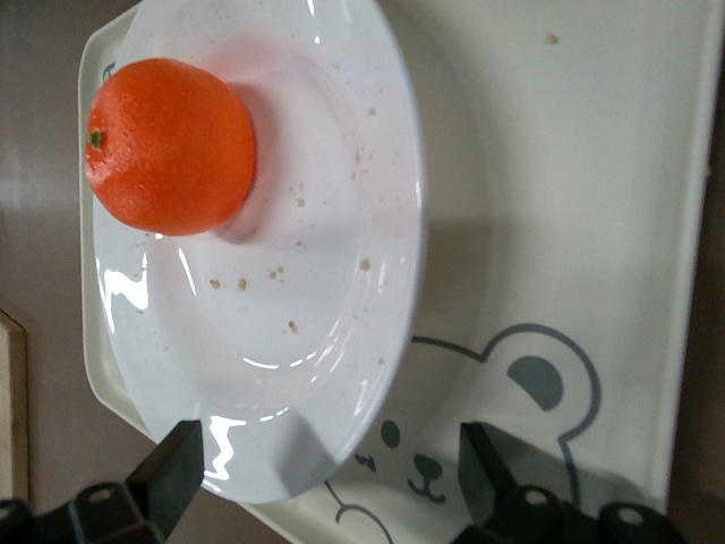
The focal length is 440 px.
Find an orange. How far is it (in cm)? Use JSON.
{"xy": [170, 146], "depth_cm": 15.8}
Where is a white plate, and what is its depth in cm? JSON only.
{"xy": [261, 328], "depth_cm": 19.0}
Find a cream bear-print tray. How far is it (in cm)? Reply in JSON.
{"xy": [568, 110], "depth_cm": 11.8}
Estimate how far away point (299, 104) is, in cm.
16.6
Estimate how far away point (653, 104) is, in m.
0.106
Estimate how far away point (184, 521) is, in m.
0.266
